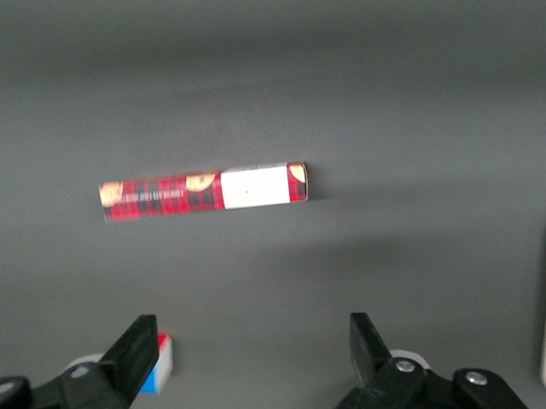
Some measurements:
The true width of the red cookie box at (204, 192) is 40 mm.
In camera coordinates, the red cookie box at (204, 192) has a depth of 362 mm.
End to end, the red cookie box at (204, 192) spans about 231 mm.
